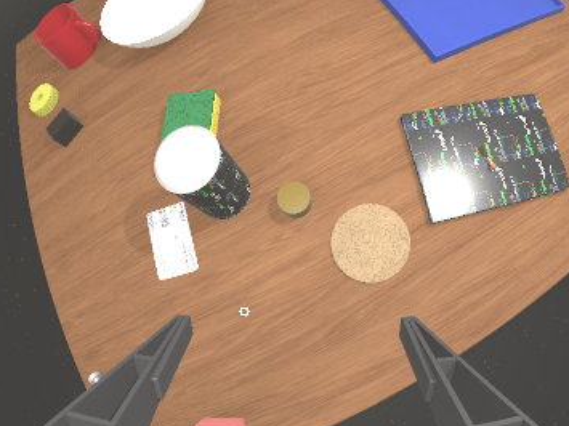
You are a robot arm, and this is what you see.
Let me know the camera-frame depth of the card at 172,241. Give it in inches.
17.1 in

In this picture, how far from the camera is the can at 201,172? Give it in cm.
31.5 cm

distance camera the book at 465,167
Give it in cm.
38.8 cm

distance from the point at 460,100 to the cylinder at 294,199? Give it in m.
0.250 m

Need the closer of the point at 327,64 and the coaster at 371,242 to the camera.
the coaster at 371,242

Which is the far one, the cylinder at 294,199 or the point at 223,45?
the point at 223,45

